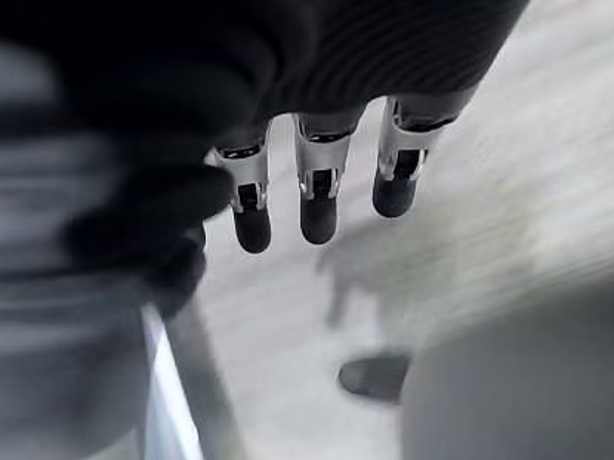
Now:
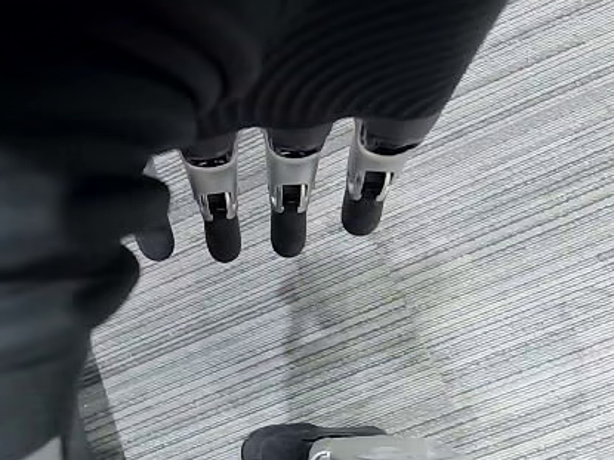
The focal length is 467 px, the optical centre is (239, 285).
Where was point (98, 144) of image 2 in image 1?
on the gripper
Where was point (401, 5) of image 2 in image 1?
on the gripper
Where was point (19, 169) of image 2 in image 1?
on the gripper
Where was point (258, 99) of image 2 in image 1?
on the gripper
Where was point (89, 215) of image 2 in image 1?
on the gripper
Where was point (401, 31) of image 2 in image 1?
on the gripper
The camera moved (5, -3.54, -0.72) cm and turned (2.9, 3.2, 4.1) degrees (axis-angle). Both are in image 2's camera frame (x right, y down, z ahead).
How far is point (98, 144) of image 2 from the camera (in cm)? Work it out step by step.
Match in image 1: it moves with the camera, so can't triangulate
Depth by eye ≈ 6.0 cm
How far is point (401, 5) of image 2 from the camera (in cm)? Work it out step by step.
Match in image 1: it moves with the camera, so can't triangulate
Depth by eye ≈ 6.8 cm
